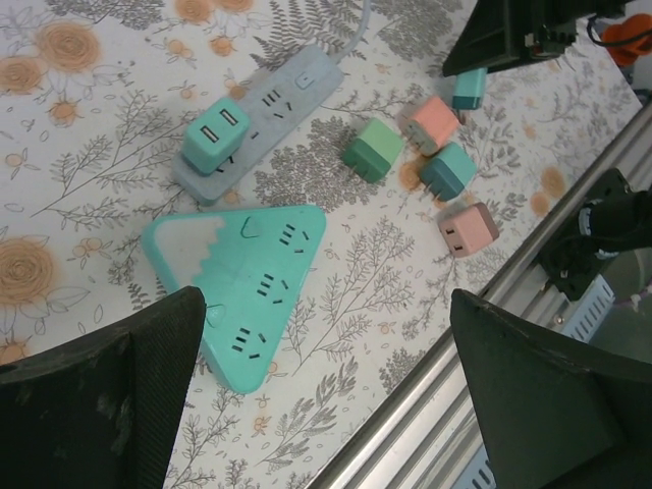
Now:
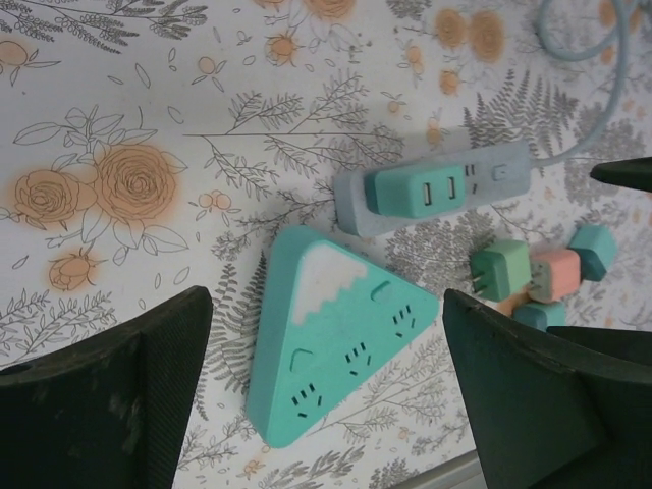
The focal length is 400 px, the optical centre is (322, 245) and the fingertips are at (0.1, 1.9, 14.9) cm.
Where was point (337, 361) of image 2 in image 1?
[252, 299]
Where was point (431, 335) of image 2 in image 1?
[351, 238]
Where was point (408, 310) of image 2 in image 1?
[291, 228]
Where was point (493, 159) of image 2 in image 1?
[290, 75]
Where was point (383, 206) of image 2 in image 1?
[201, 166]
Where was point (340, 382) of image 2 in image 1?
[270, 314]
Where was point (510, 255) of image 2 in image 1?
[365, 134]
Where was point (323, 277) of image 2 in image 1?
[184, 244]
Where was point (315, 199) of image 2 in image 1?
[168, 198]
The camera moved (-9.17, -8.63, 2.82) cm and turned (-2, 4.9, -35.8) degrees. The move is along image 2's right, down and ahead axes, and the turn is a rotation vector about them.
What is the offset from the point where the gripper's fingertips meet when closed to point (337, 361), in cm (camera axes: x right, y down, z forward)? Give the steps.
In image 1: (252, 299)
Lens distortion: small
Corrected for the turn = (252, 299) rotated by (2, -4.9, 35.8) degrees = (204, 224)
Disparity in y = 224 - 361 = -137 px
Pixels from centre = 224 - 245 = -21 px
Depth = (focal length · move down - pixels from centre · move ahead) / disparity = (400 · (-8.63) - (-21) · 2.82) / (-137) = (-3452 - (-59.22)) / (-137) = -3392.78 / (-137) = 24.8 cm
Right of the camera = (x - centre x) · depth / focal length = (337 - 322) · 24.8 / 400 = 0.9 cm
Down from the camera = (y - centre y) · depth / focal length = (361 - 245) · 24.8 / 400 = 7.2 cm
Offset = (right, down, depth) - fingertips = (0.9, 7.2, 24.8) - (0.1, 1.9, 14.9) = (0.8, 5.3, 9.9) cm
If I closed now, would that point be between the fingertips? no
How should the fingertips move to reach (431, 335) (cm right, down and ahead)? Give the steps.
In image 1: (351, 238)
Lens distortion: small
Corrected for the turn = (351, 238) rotated by (2, -4.9, 35.8) degrees = (322, 233)
Disparity in x = 322 - 431 = -109 px
Pixels from centre = 322 - 322 = 0 px
Depth = (focal length · move right - pixels from centre · move ahead) / disparity = (400 · (-9.17) - 0 · 2.82) / (-109) = (-3668 - 0) / (-109) = -3668 / (-109) = 33.7 cm
Right of the camera = (x - centre x) · depth / focal length = (431 - 322) · 33.7 / 400 = 9.2 cm
Down from the camera = (y - centre y) · depth / focal length = (335 - 245) · 33.7 / 400 = 7.6 cm
Offset = (right, down, depth) - fingertips = (9.2, 7.6, 33.7) - (0.1, 1.9, 14.9) = (9.1, 5.7, 18.8) cm
If I closed now, would that point be between the fingertips? no
